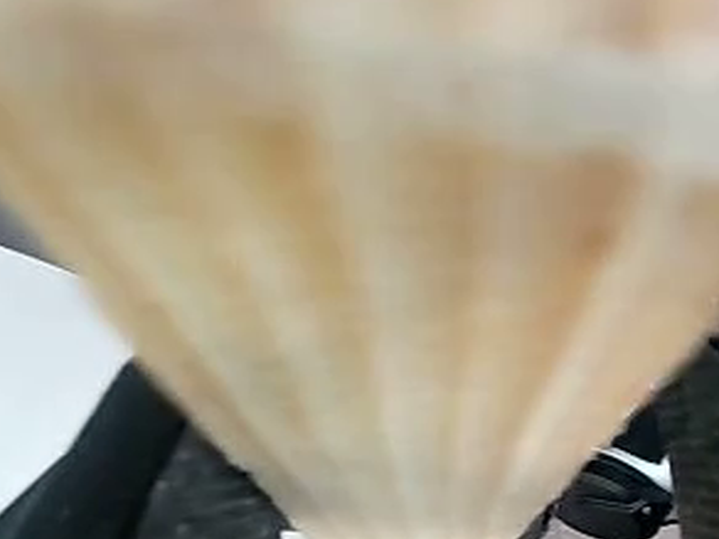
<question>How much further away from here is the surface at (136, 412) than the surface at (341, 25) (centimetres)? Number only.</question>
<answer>2.9</answer>
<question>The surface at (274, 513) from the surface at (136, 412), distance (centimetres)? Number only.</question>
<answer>2.1</answer>
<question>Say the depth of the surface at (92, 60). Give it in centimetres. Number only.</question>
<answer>4.1</answer>
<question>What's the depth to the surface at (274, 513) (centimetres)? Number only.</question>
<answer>8.1</answer>
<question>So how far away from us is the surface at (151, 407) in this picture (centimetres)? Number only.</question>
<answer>6.8</answer>
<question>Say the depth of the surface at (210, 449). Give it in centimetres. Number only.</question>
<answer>6.8</answer>
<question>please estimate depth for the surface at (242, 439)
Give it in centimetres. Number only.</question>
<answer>6.7</answer>
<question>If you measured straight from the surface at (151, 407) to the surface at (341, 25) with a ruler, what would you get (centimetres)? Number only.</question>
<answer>4.2</answer>
